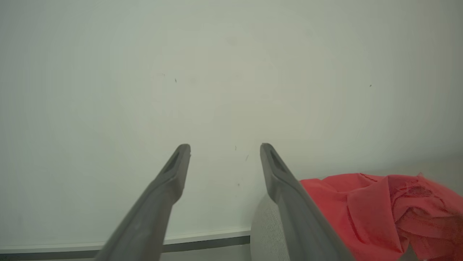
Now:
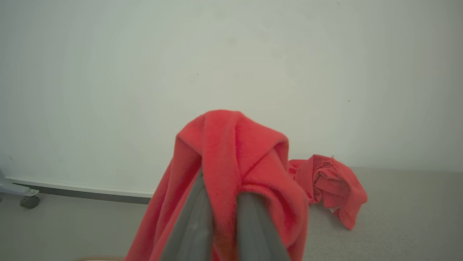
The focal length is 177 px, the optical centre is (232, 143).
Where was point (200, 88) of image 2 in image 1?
[180, 95]
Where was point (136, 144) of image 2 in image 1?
[106, 181]
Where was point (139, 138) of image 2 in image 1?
[109, 173]
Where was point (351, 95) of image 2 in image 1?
[373, 79]
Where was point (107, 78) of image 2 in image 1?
[52, 100]
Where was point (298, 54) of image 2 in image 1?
[303, 34]
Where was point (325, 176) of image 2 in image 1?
[423, 214]
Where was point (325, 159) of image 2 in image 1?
[410, 181]
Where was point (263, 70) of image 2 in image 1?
[260, 60]
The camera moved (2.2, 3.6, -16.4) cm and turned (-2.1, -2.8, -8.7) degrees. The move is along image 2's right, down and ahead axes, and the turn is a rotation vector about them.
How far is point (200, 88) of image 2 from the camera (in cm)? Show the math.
Match in image 1: (180, 95)
Lens distortion: small
Corrected for the turn = (180, 95) rotated by (2.1, 2.8, 8.7) degrees = (197, 82)
Shift in y = 82 - 88 = -6 px, too small to triangulate
Estimated depth: about 63.2 cm
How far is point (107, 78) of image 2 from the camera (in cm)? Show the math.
Match in image 1: (52, 100)
Lens distortion: too large to triangulate
Estimated depth: about 62.5 cm
